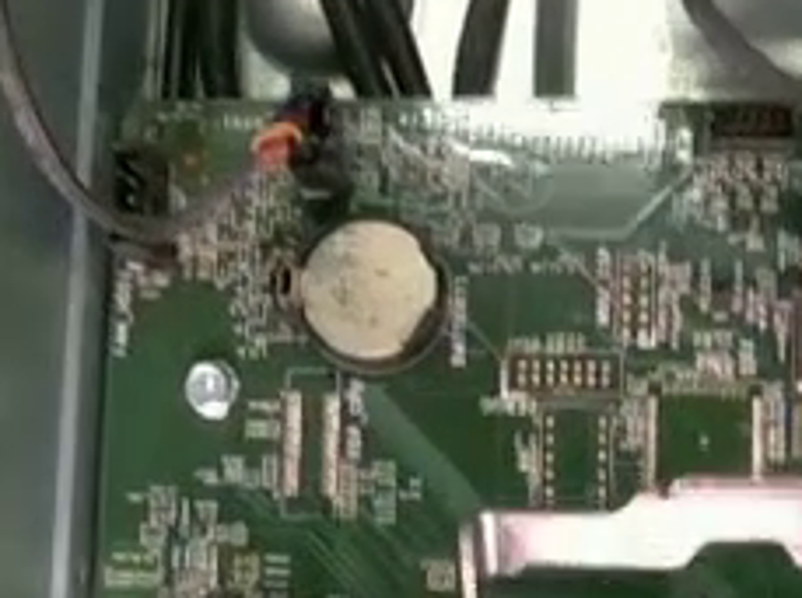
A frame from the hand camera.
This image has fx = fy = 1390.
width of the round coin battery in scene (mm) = 22
